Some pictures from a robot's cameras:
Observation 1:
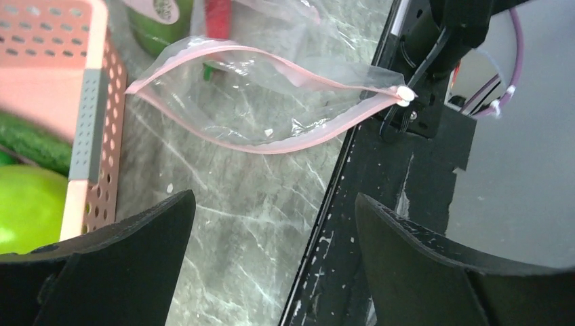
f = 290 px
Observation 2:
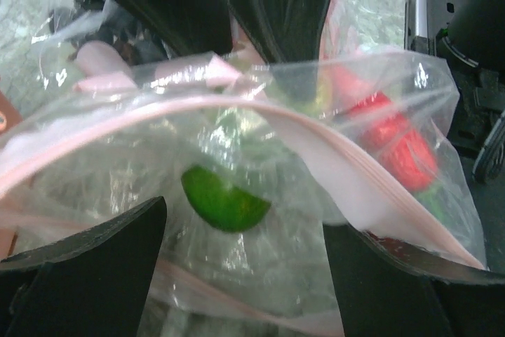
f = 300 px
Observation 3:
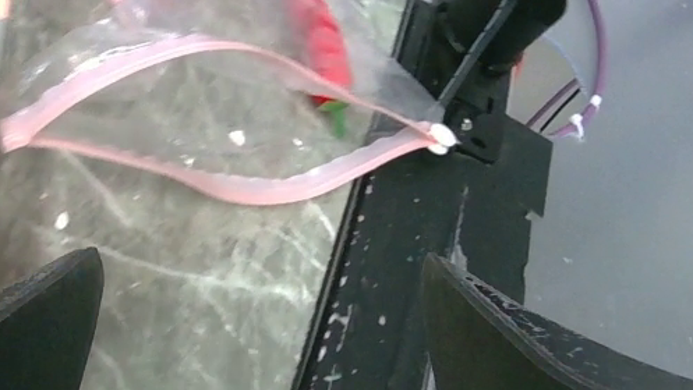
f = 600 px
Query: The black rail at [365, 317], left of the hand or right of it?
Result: right
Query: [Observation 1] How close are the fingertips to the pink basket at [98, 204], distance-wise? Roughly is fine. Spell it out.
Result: one hundred forty-five millimetres
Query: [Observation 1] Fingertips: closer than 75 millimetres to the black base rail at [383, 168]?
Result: no
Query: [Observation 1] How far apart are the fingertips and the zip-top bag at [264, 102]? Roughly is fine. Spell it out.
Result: one hundred seventy-four millimetres
